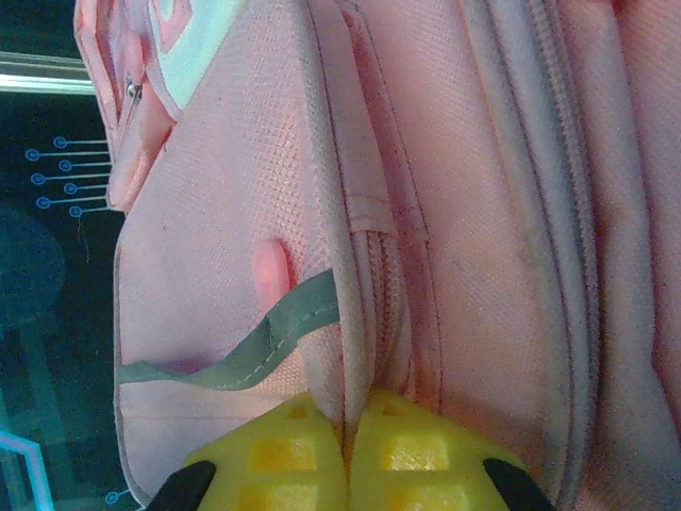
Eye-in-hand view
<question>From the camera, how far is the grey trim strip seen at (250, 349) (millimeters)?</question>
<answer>around 101 mm</answer>
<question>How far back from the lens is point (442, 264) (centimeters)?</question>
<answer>around 9.5 cm</answer>
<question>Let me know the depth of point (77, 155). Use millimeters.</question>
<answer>around 661 mm</answer>
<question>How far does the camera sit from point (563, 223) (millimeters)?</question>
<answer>around 78 mm</answer>
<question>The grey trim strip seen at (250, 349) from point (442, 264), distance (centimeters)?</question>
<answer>around 5.0 cm</answer>
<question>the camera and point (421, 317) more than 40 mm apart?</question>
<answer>yep</answer>
